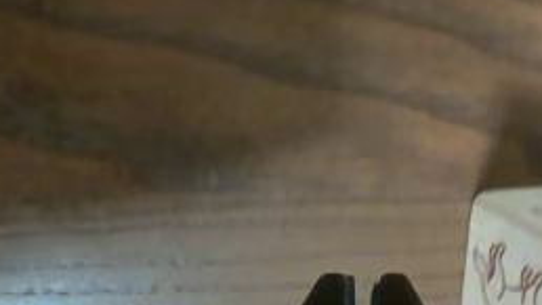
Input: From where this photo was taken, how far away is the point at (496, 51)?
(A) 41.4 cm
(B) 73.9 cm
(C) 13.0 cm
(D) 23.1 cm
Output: C
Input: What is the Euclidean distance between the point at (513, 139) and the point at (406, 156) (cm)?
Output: 2.5 cm
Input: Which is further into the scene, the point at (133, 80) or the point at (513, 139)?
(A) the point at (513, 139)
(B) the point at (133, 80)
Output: A
